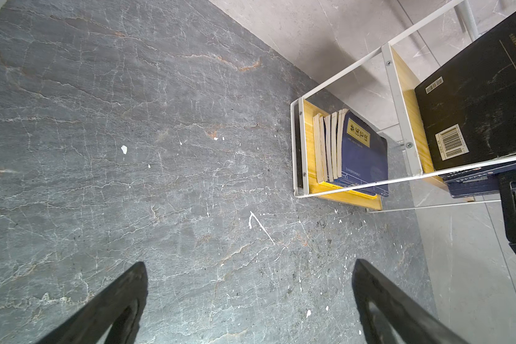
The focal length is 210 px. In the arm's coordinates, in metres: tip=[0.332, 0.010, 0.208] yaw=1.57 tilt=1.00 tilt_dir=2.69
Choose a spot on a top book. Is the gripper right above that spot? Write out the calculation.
Top book: pixel (482, 99)
Spot straight below the gripper: (155, 261)
Error right in the image ~ 0.294 m
Error up in the image ~ 0.166 m
Image right, in the arm's axes = (cos(yaw), sin(yaw)) = (cos(1.57), sin(1.57)) = (0.001, 1.000)
Image up, in the arm's axes = (-sin(yaw), cos(yaw)) = (-1.000, 0.001)
Move = error right * image right + error up * image up = 0.294 * (0.001, 1.000) + 0.166 * (-1.000, 0.001) = (-0.166, 0.294) m
Goal = tip + move = (0.332, 0.010) + (-0.166, 0.294) = (0.166, 0.304) m
Distance to move = sqrt((-0.166)**2 + 0.294**2) = 0.338 m
Lined up (within 0.02 m)? 0.338 >= 0.02, so no
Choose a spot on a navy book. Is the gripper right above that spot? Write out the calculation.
Navy book: pixel (365, 167)
Spot straight below the gripper: (155, 261)
Error right in the image ~ 0.367 m
Error up in the image ~ 0.157 m
Image right, in the arm's axes = (cos(yaw), sin(yaw)) = (cos(1.57), sin(1.57)) = (0.001, 1.000)
Image up, in the arm's axes = (-sin(yaw), cos(yaw)) = (-1.000, 0.001)
Move = error right * image right + error up * image up = 0.367 * (0.001, 1.000) + 0.157 * (-1.000, 0.001) = (-0.157, 0.367) m
Goal = tip + move = (0.332, 0.010) + (-0.157, 0.367) = (0.175, 0.377) m
Distance to move = sqrt((-0.157)**2 + 0.367**2) = 0.399 m
Lined up (within 0.02 m)? 0.399 >= 0.02, so no
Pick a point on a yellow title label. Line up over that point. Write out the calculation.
Yellow title label: pixel (357, 131)
Spot straight below the gripper: (155, 261)
Error right in the image ~ 0.338 m
Error up in the image ~ 0.221 m
Image right, in the arm's axes = (cos(yaw), sin(yaw)) = (cos(1.57), sin(1.57)) = (0.001, 1.000)
Image up, in the arm's axes = (-sin(yaw), cos(yaw)) = (-1.000, 0.001)
Move = error right * image right + error up * image up = 0.338 * (0.001, 1.000) + 0.221 * (-1.000, 0.001) = (-0.221, 0.338) m
Goal = tip + move = (0.332, 0.010) + (-0.221, 0.338) = (0.111, 0.348) m
Distance to move = sqrt((-0.221)**2 + 0.338**2) = 0.404 m
Lined up before the move (within 0.02 m)? 0.404 >= 0.02, so no
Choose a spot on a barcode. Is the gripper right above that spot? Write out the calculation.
Barcode: pixel (449, 138)
Spot straight below the gripper: (155, 261)
Error right in the image ~ 0.304 m
Error up in the image ~ 0.136 m
Image right, in the arm's axes = (cos(yaw), sin(yaw)) = (cos(1.57), sin(1.57)) = (0.001, 1.000)
Image up, in the arm's axes = (-sin(yaw), cos(yaw)) = (-1.000, 0.001)
Move = error right * image right + error up * image up = 0.304 * (0.001, 1.000) + 0.136 * (-1.000, 0.001) = (-0.136, 0.304) m
Goal = tip + move = (0.332, 0.010) + (-0.136, 0.304) = (0.196, 0.314) m
Distance to move = sqrt((-0.136)**2 + 0.304**2) = 0.333 m
Lined up (within 0.02 m)? 0.333 >= 0.02, so no
